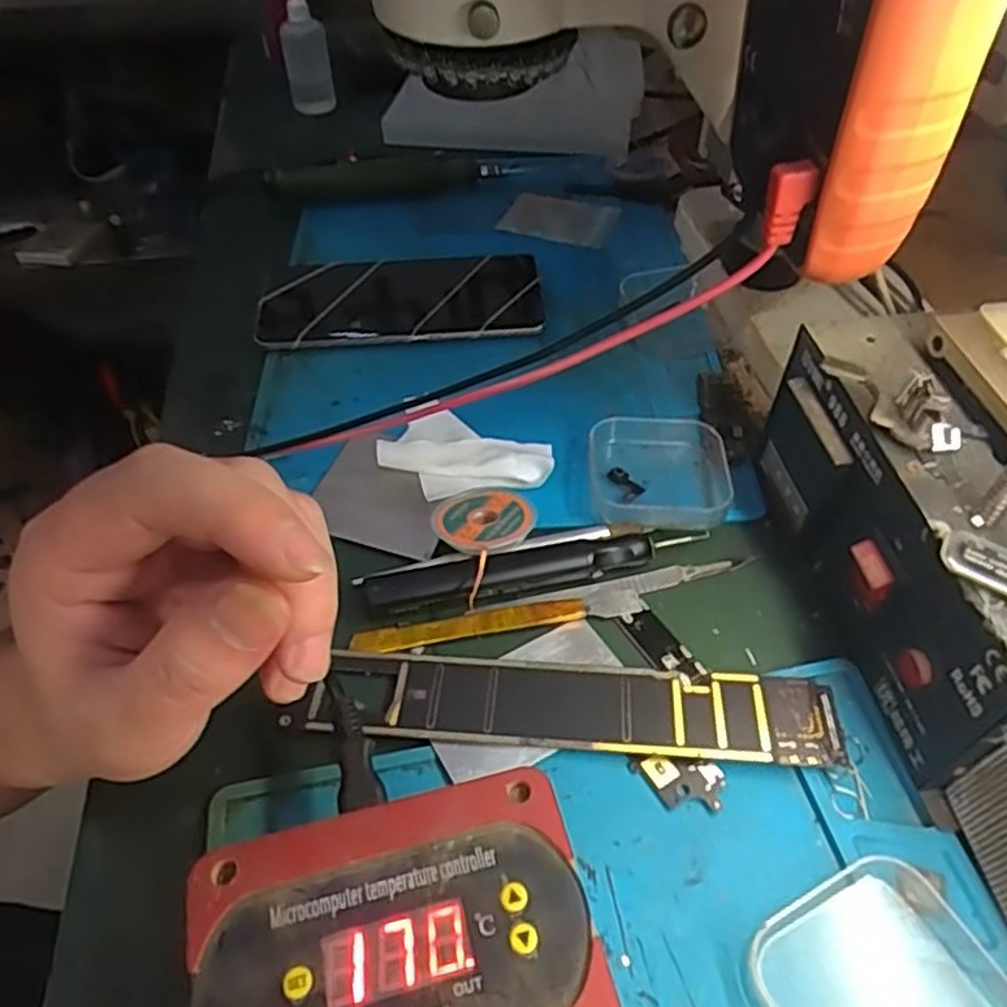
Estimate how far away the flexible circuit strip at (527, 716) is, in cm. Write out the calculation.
Edge pixels: (282, 709), (843, 744)
Real size across the view ≈ 21.4 cm
Size in the image = √((843 − 282)² + (744 − 709)²) = 562 px
Focal length ≈ 760 px
Depth = focal length × real size ÷ size in the image = 760 × 21.4 ÷ 562 = 28.9 cm
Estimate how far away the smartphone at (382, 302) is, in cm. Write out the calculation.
Edge pixels: (256, 311), (541, 292)
Real size across the view ≈ 16.8 cm
Size in the image = √((541 − 256)² + (311 − 292)²) = 286 px
Depth = focal length × real size ÷ size in the image = 760 × 16.8 ÷ 286 = 44.6 cm
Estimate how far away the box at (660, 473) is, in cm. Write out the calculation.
Edge pixels: (588, 475), (731, 475)
Real size across the view ≈ 6.7 cm
Size in the image = 731 − 588 = 143 px
Depth = focal length × real size ÷ size in the image = 760 × 6.7 ÷ 143 = 35.6 cm
